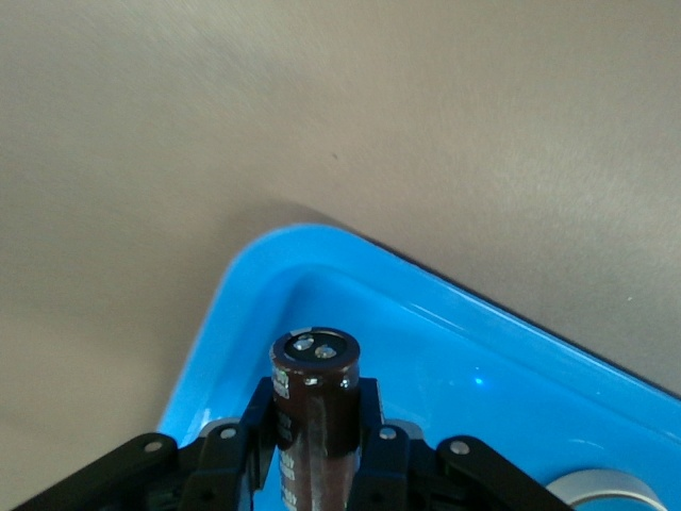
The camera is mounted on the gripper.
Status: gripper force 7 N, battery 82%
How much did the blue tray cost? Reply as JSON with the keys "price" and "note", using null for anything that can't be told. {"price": null, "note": "The photo does not show what the tray cost."}
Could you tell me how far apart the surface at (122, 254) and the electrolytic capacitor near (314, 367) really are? About 11.5 cm.
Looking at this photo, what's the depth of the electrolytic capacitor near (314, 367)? I'd estimate 13.1 cm.
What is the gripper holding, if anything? A brown cylindrical capacitor
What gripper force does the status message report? 7 N
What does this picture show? A black gripper holds a brown cylindrical component with two metal terminals over a blue tray on a plain beige-grey surface.
